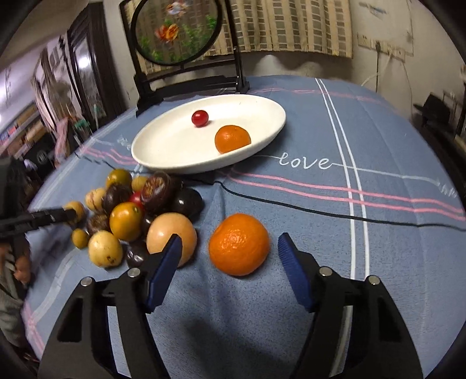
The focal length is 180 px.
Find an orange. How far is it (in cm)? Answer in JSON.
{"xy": [240, 244], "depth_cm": 11.1}
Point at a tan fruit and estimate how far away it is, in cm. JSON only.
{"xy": [105, 250], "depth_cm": 13.2}
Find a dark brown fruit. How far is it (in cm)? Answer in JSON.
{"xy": [117, 194], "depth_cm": 17.5}
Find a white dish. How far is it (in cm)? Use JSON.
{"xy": [169, 144], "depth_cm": 29.3}
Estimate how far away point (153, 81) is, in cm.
47.1
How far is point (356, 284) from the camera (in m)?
0.062
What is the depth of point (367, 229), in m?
0.124
